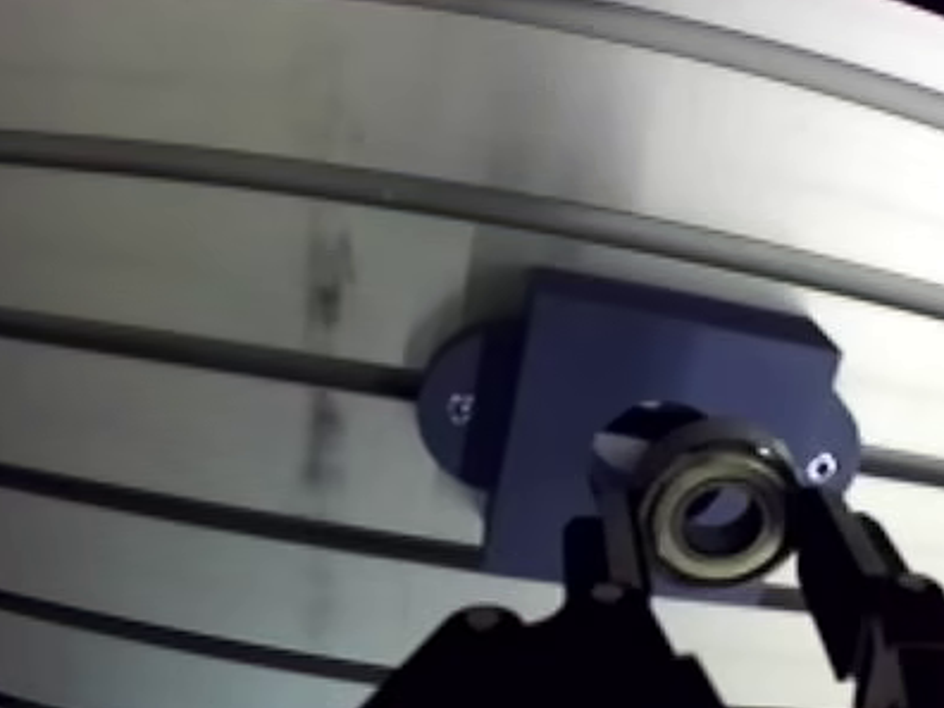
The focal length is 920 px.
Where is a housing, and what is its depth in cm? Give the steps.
Location: (651, 384)
Edge pixels: (434, 462), (824, 334)
Size in pixels = √((824 - 434)² + (462 - 334)²) = 410 px
Actual size ≈ 10.4 cm
Depth = focal length · actual size / size in pixels = 920 · 10.4 / 410 = 23.3 cm
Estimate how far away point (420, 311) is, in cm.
22.7
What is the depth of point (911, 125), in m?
0.210
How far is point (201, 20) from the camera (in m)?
0.192
